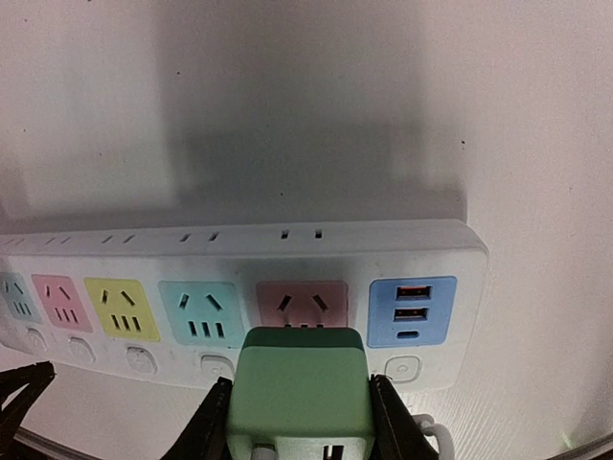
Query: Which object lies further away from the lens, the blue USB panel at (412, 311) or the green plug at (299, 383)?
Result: the blue USB panel
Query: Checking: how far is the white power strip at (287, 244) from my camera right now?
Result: 12.1 centimeters
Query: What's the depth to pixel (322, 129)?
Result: 12.6 centimeters
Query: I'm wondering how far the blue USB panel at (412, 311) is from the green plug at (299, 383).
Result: 5.8 centimeters
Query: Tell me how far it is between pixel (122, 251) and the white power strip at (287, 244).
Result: 7.0 centimeters
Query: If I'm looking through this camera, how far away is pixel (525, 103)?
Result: 11.2 centimeters
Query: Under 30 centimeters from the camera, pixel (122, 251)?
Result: yes
